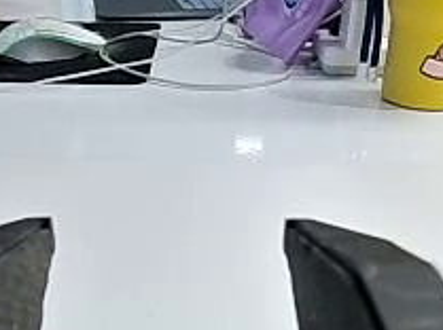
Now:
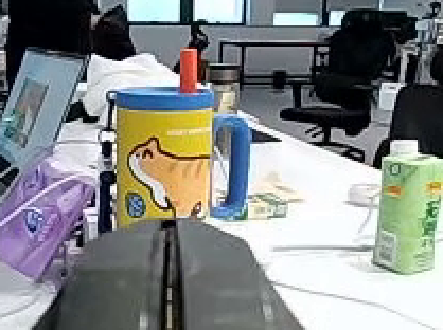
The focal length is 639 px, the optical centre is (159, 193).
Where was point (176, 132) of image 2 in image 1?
out of view
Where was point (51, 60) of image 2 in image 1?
out of view
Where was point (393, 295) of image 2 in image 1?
out of view
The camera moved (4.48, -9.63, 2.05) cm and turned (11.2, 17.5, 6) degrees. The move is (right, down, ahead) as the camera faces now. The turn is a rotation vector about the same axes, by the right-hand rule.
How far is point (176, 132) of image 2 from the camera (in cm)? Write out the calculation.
Match in image 1: out of view, so can't triangulate
Depth ≈ 51.6 cm
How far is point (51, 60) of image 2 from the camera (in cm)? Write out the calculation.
Match in image 1: out of view, so can't triangulate
Depth ≈ 101.7 cm
